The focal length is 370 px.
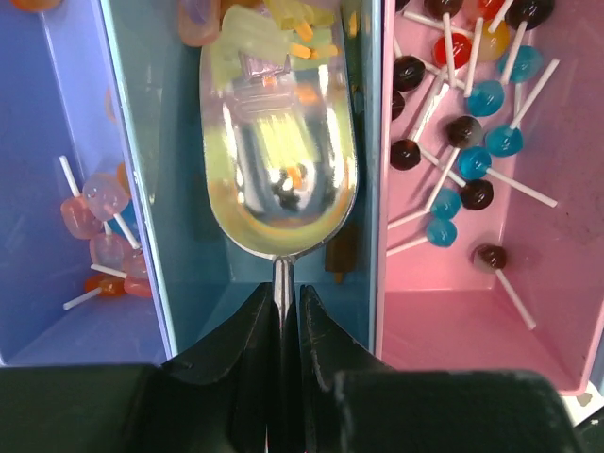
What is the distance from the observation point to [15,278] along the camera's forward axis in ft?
0.492

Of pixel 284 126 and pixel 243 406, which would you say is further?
pixel 284 126

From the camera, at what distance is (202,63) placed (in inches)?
5.35

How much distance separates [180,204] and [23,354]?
0.309 feet

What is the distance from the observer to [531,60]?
148 millimetres

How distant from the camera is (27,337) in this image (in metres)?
0.157

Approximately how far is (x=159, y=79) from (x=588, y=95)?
15.4 cm

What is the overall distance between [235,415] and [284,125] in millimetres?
102

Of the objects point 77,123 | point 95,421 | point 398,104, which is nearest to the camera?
point 95,421

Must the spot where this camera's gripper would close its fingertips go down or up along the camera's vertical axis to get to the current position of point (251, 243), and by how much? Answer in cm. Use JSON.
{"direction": "up", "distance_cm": 1.9}

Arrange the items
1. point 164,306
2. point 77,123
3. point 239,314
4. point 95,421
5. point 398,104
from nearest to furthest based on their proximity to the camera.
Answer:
1. point 95,421
2. point 239,314
3. point 164,306
4. point 398,104
5. point 77,123

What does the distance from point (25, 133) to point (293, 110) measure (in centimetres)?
11.4

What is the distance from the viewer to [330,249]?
17.3 centimetres

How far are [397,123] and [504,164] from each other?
52mm

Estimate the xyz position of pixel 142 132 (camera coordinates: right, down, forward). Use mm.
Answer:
(-52, -31, 116)

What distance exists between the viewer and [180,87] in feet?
0.456

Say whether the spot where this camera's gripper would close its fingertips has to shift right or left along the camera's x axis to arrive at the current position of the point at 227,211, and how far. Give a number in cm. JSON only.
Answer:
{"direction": "left", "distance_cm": 2.1}

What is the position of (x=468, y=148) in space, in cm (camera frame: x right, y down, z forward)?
(7.0, -3.5, 16.0)

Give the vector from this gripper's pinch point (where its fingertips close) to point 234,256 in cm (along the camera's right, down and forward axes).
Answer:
(-3.0, -1.1, 4.3)

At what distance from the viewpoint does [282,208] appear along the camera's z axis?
13.7 cm

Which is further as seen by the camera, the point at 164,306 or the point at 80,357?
the point at 80,357

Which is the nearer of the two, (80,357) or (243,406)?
(243,406)

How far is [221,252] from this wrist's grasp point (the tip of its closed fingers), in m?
0.052

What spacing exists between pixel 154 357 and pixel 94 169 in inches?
4.03

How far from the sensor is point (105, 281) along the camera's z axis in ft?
0.620

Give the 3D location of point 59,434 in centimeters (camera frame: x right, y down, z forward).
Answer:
(-2.0, 1.7, 2.9)

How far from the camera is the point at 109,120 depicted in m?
0.177
